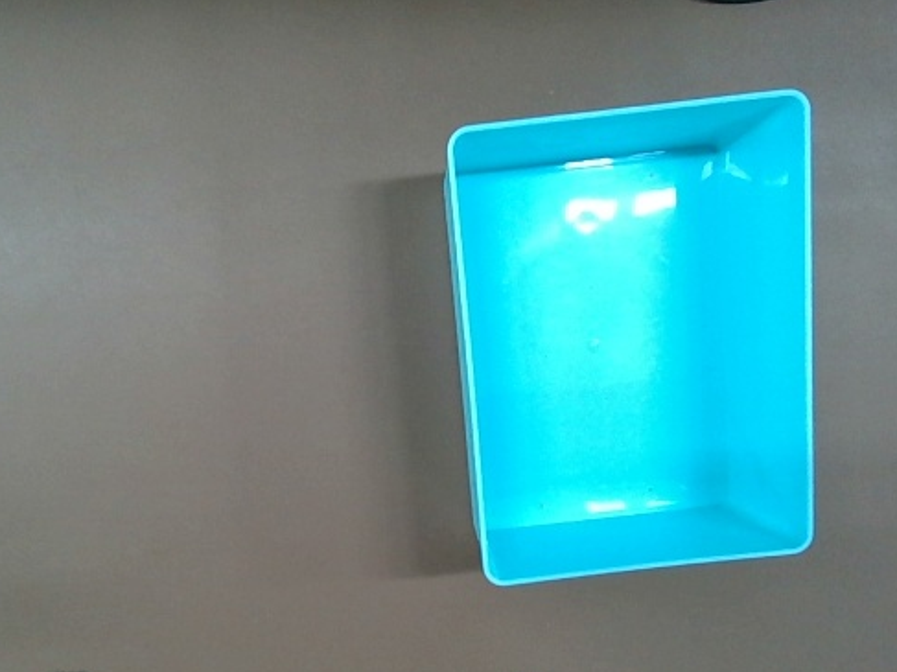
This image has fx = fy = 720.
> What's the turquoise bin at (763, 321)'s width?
approximately 0.24 m
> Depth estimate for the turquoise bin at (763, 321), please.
approximately 0.53 m
